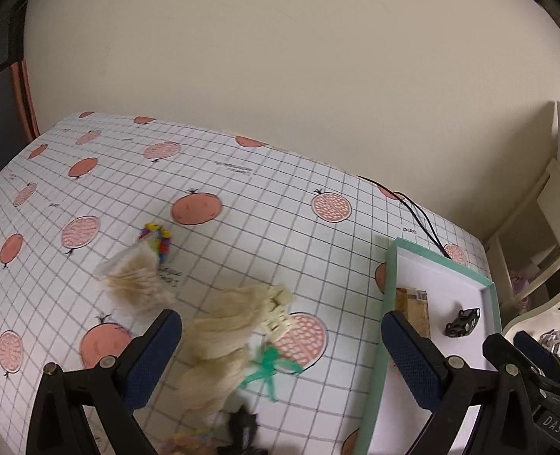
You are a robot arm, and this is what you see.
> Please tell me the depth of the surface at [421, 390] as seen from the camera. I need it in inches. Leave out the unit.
2.3
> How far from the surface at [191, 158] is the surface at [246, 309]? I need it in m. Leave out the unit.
0.313
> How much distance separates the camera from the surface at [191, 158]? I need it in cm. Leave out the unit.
38.6
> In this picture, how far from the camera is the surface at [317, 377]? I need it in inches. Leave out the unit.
7.8
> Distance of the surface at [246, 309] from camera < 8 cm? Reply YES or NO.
NO
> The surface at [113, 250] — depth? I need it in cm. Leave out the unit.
24.4
